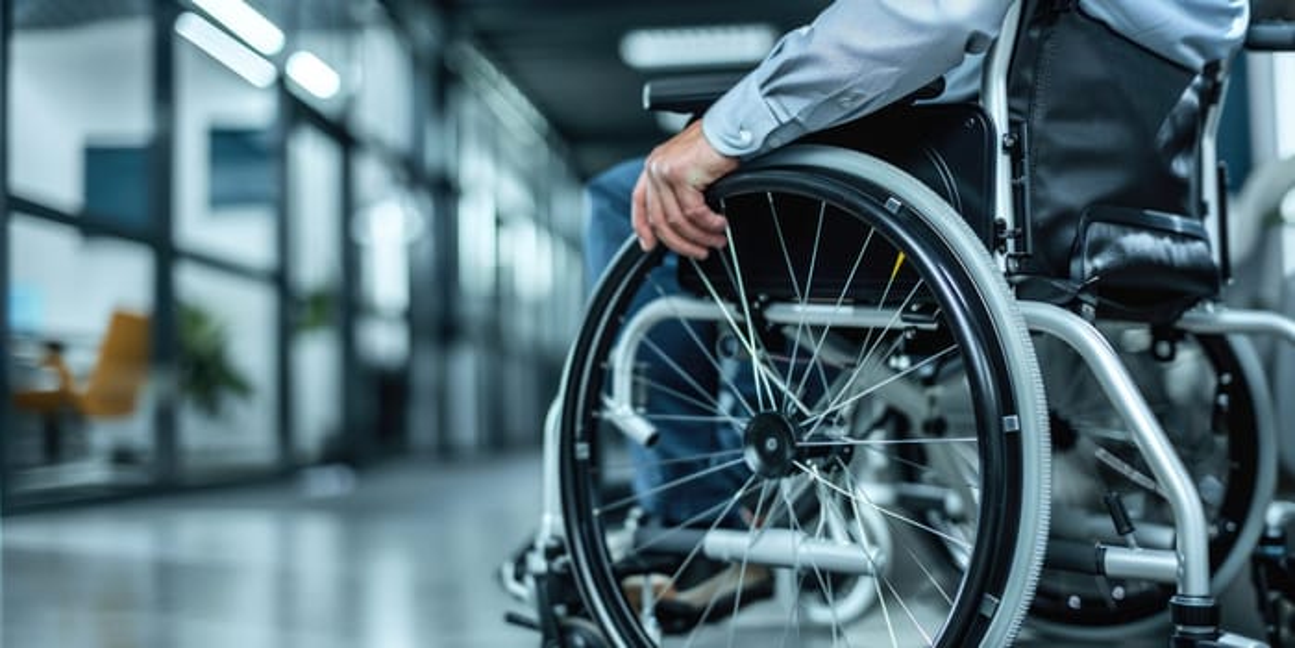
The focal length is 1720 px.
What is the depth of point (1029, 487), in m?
1.605
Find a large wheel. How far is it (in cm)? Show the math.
Pixel: (1110, 461)
Opposite edges: (1085, 635), (1210, 336)
Apparent size = √((1210 − 1085)² + (635 − 336)²) = 324 px
Actual size ≈ 41.8 cm
Depth = focal length × actual size / apparent size = 1720 × 41.8 / 324 = 221.9 cm
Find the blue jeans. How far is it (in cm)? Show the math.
Pixel: (666, 378)
Opposite edges: (607, 171), (707, 523)
Apparent size = √((707 − 607)² + (523 − 171)²) = 366 px
Actual size ≈ 46.0 cm
Depth = focal length × actual size / apparent size = 1720 × 46.0 / 366 = 216.2 cm
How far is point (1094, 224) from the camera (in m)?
1.787
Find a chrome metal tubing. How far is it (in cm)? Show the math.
Pixel: (1142, 439)
Opposite edges: (1053, 306), (1208, 595)
Apparent size = √((1208 − 1053)² + (595 − 306)²) = 328 px
Actual size ≈ 32.3 cm
Depth = focal length × actual size / apparent size = 1720 × 32.3 / 328 = 169.4 cm
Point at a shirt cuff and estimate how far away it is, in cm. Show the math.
Pixel: (740, 121)
Opposite edges: (724, 154), (757, 86)
Apparent size = √((757 − 724)² + (154 − 86)²) = 76 px
Actual size ≈ 8.0 cm
Depth = focal length × actual size / apparent size = 1720 × 8.0 / 76 = 181.1 cm
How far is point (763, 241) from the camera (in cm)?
188.3
